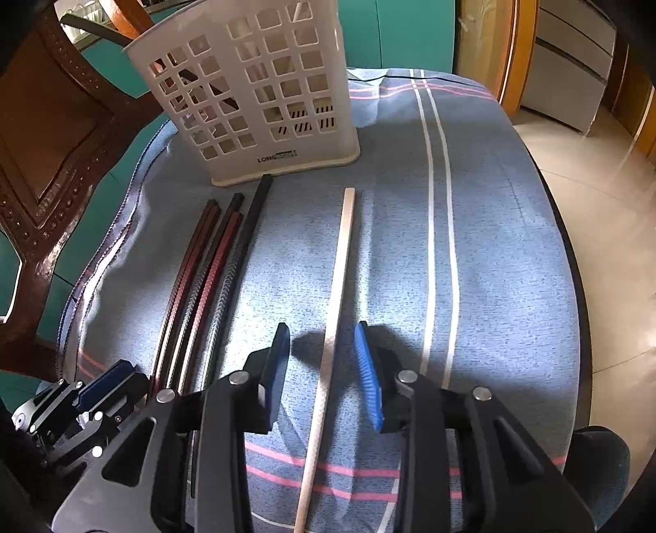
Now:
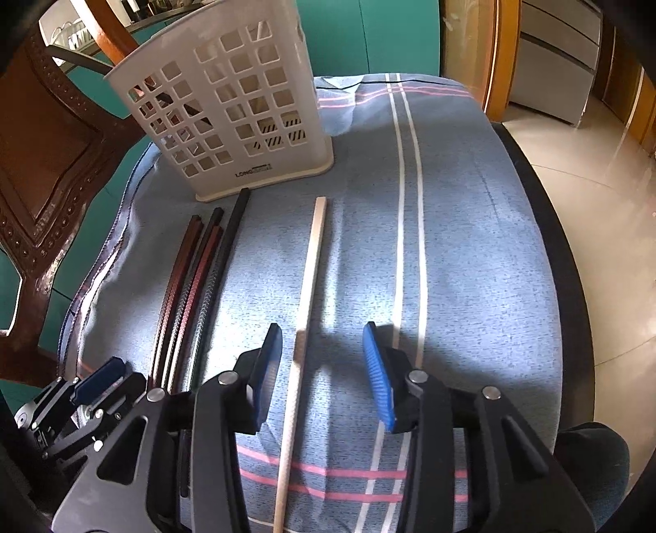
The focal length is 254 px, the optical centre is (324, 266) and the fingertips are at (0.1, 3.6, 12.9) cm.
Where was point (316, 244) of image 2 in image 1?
[346, 236]
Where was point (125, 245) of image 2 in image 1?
[133, 229]
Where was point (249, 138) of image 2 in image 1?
[276, 122]
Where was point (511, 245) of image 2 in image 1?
[536, 249]
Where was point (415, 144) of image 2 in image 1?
[443, 142]
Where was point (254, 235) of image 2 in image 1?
[277, 223]
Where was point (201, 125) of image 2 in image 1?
[224, 105]
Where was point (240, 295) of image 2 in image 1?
[263, 286]
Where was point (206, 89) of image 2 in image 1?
[235, 67]
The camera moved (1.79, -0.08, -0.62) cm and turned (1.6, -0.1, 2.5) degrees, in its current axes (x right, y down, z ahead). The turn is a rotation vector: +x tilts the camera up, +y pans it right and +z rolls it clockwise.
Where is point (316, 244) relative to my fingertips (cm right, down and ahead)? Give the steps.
In image 1: (346, 236)
Lens distortion: small
Without the rotation = (346, 236) rotated by (-1.6, 0.1, -2.5) degrees = (345, 242)
Disparity in x = 345 - 316 = 29 px
Pixels from centre = 345 - 324 = 21 px
Depth = (focal length * move right - pixels from centre * move ahead) / disparity = (254 * 1.79 - 21 * (-0.62)) / 29 = (454.66 - (-13.02)) / 29 = 467.68 / 29 = 16.1 cm
Right of the camera = (x - centre x) * depth / focal length = (316 - 324) * 16.1 / 254 = -0.5 cm
Down from the camera = (y - centre y) * depth / focal length = (244 - 266) * 16.1 / 254 = -1.4 cm
From the fingertips = (right, down, depth) - fingertips = (-0.5, -1.4, 16.1) - (0.1, 3.6, 12.9) = (-0.6, -5.0, 3.2) cm
Would the fingertips close on that exact spot? no
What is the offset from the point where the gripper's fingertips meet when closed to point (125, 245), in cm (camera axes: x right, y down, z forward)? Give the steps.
In image 1: (133, 229)
Lens distortion: too large to triangulate
Depth: about 20.8 cm
Right of the camera: about -21.3 cm
Down from the camera: about -2.3 cm
From the fingertips = (right, down, depth) - fingertips = (-21.3, -2.3, 20.8) - (0.1, 3.6, 12.9) = (-21.4, -5.9, 7.9) cm
Would the fingertips close on that exact spot? no
